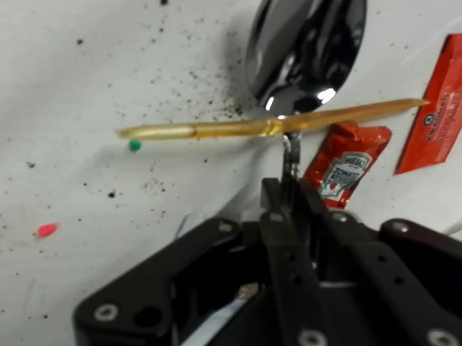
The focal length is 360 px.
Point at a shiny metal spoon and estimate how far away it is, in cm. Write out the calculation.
Position in the image: (308, 25)
Endpoints: (246, 53), (357, 53)
Size in pixels = 357 - 246 = 111 px
Actual size ~ 4.0 cm
Depth = focal length * actual size / size in pixels = 360 * 4.0 / 111 = 13.0 cm
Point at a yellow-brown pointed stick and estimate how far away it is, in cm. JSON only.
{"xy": [310, 121], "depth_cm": 15.5}
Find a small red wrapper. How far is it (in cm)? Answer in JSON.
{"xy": [354, 144], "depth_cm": 18.5}
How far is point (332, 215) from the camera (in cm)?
12.8
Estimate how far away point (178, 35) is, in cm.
12.6
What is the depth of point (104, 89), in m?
0.124
